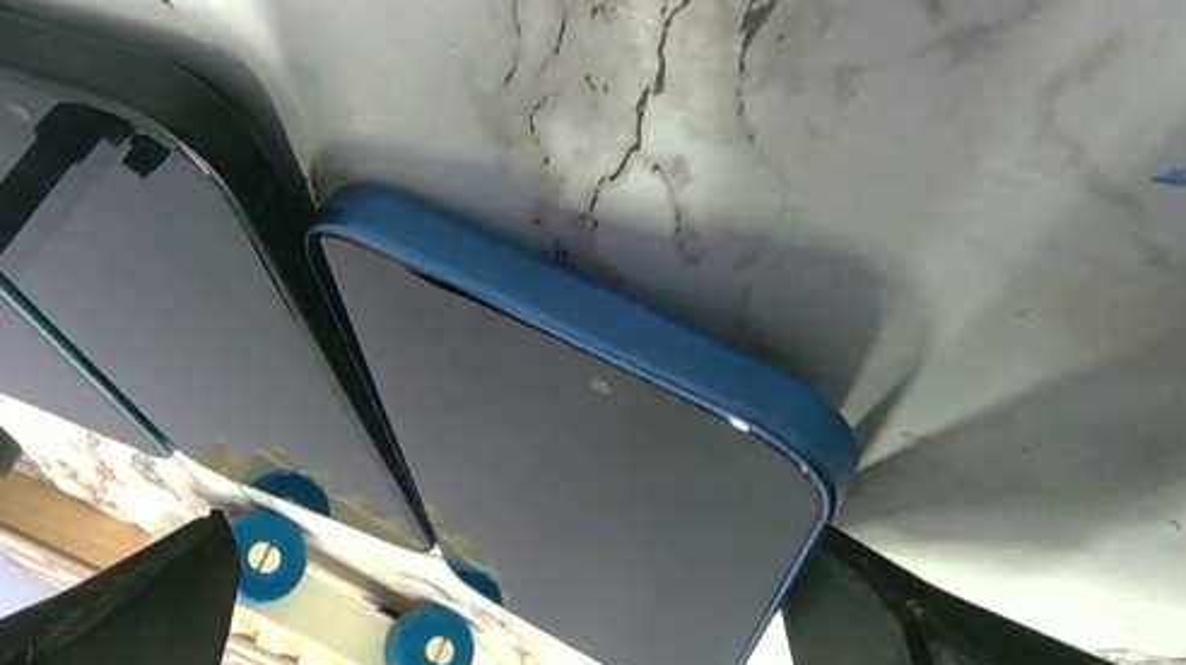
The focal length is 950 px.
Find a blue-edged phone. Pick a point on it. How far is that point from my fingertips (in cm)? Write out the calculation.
Where the fingertips would meet: at (507, 535), depth ≈ 14.9 cm
Blue-edged phone: at (644, 478), depth ≈ 12.8 cm
Forward = object depth - fingertip depth = 12.8 - 14.9 = -2.1 cm
Right of the fingertips ≈ 1.9 cm
Down from the fingertips ≈ -1.0 cm
Total distance = sqrt(forward^2 + right^2 + down^2) = sqrt((-2.1)^2 + 1.9^2 + (-1.0)^2) = 3.0 cm
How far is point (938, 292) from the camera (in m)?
0.09
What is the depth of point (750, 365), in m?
0.11
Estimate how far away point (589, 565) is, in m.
0.17
